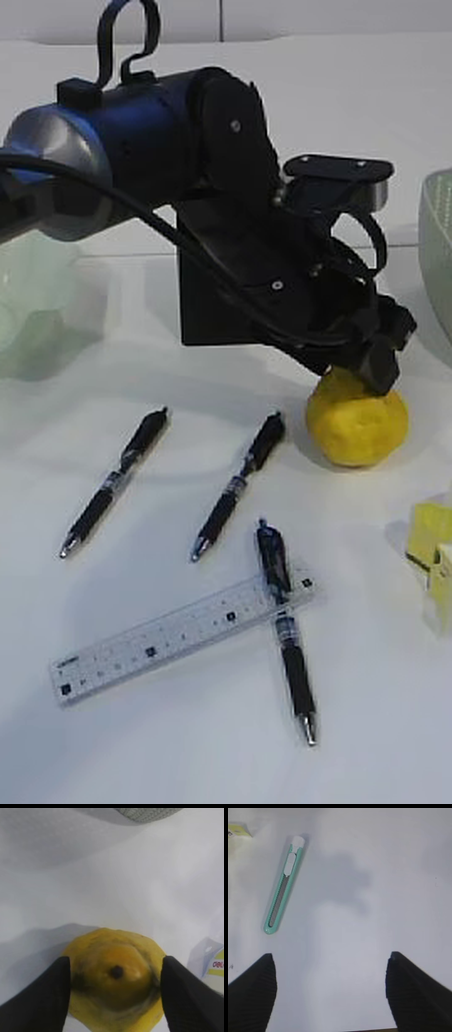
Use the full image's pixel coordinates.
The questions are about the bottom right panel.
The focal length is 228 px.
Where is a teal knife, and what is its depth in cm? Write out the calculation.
Pixel: (284, 892)
Edge pixels: (268, 934), (300, 836)
Size in the image = sqrt((300 - 268)^2 + (934 - 836)^2) = 103 px
True size ≈ 12.6 cm
Depth = focal length * true size / size in the image = 228 * 12.6 / 103 = 27.9 cm
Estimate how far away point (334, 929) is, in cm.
29.1
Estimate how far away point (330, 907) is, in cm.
29.0
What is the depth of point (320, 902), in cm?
29.1
